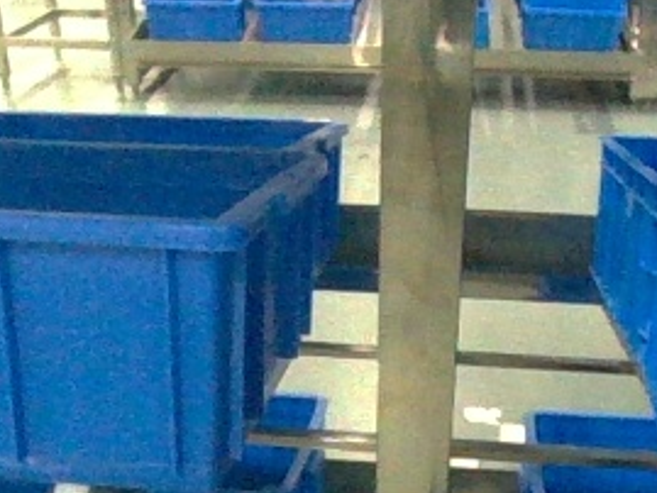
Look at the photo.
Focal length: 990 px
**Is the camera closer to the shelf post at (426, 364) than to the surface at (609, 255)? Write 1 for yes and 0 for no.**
1

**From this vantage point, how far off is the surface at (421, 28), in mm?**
427 millimeters

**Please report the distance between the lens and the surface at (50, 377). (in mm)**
592 millimeters

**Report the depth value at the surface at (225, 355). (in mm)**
590 millimeters

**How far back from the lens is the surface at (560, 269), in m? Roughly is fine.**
1.22 meters

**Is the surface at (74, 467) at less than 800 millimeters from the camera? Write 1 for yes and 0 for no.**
1

